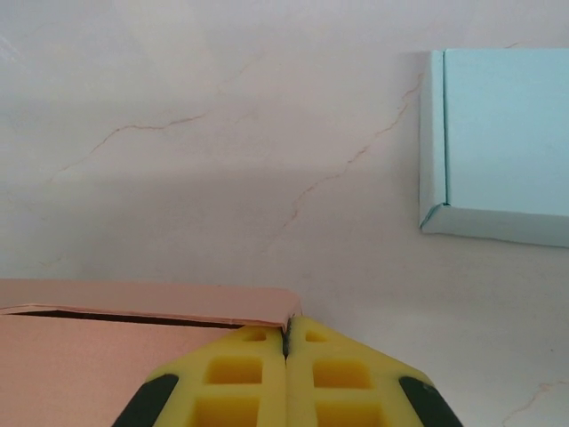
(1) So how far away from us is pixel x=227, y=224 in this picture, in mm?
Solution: 234 mm.
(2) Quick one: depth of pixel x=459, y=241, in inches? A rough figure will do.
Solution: 8 in, roughly.
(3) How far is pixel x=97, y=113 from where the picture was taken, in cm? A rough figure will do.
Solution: The depth is 28 cm.
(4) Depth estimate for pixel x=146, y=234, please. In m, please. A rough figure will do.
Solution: Maybe 0.24 m.
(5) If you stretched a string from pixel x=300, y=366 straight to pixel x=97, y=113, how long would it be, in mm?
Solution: 285 mm
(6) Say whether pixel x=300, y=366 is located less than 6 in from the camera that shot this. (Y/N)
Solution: Y
